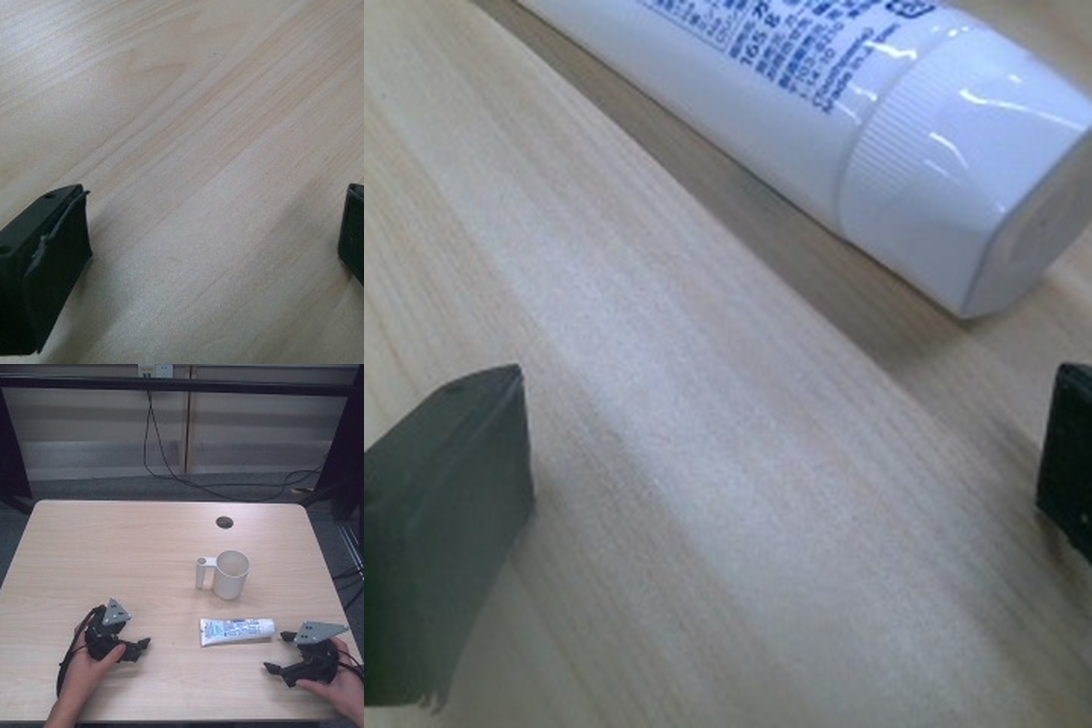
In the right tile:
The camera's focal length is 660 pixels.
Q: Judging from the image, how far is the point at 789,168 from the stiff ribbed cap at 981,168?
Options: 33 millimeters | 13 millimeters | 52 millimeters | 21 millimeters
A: 33 millimeters
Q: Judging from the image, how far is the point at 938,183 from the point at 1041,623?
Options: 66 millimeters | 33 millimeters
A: 66 millimeters
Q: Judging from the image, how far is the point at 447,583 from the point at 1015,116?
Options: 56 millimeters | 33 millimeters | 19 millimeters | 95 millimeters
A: 95 millimeters
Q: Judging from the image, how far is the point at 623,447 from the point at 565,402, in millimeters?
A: 13 millimeters
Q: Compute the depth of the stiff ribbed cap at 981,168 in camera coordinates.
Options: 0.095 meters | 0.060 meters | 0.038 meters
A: 0.095 meters
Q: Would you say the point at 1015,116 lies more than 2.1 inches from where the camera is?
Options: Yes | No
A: Yes
